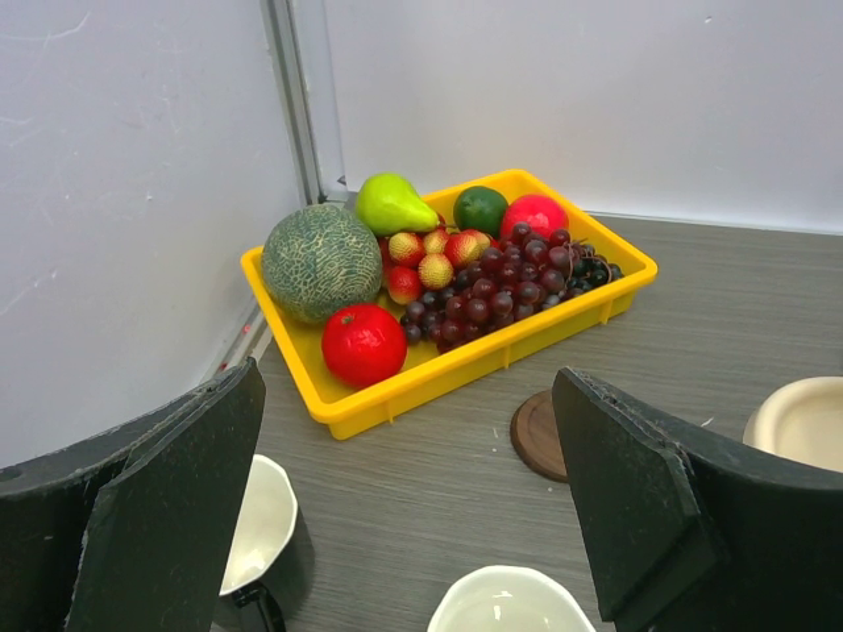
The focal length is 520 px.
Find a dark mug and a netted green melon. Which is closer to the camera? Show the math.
Dark mug: pixel (268, 578), depth ≈ 28.1 cm
Netted green melon: pixel (320, 260), depth ≈ 47.0 cm
Depths: 28.1 < 47.0
Closer: dark mug
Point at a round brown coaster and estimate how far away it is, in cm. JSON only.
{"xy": [534, 435], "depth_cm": 43.6}
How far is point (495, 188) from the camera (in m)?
0.653
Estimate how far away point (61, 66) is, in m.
0.350
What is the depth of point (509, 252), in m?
0.489
